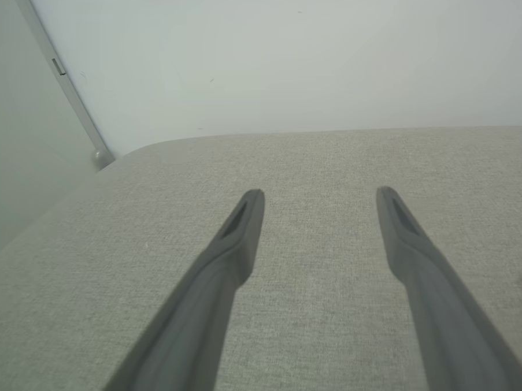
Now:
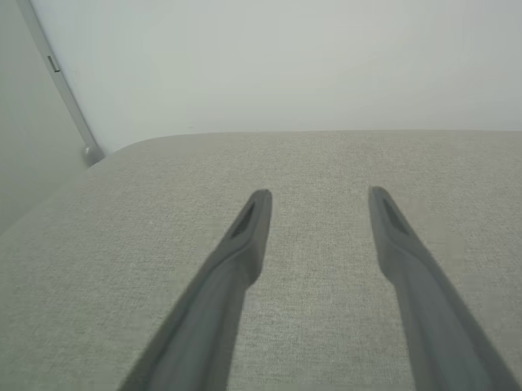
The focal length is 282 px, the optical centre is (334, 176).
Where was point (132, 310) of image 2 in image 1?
[118, 359]
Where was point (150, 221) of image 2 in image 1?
[145, 243]
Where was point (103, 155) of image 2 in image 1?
[114, 159]
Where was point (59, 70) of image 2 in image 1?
[65, 72]
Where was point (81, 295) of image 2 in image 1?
[65, 336]
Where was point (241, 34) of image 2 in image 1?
[249, 28]
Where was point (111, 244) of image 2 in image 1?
[102, 271]
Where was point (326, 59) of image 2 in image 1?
[340, 51]
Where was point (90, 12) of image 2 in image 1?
[92, 11]
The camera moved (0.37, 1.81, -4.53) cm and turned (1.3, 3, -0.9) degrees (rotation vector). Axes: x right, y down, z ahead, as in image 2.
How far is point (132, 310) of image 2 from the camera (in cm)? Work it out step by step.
Same point in image 1: (118, 359)
Lens distortion: too large to triangulate
Depth by eye ~ 21.0 cm
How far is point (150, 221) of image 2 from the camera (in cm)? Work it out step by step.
Same point in image 1: (145, 243)
Lens distortion: small
Corrected for the turn = (145, 243) rotated by (-1.3, -3, 0.9) degrees = (120, 249)
Shift in x = 120 - 150 = -30 px
Pixels from centre = 120 - 334 = -214 px
Depth = (focal length * move right - pixels from centre * move ahead) / shift = (282 * 0.37 - (-214) * (-4.53)) / (-30) = (104.34 - 969.42) / (-30) = -865.08 / (-30) = 28.8 cm
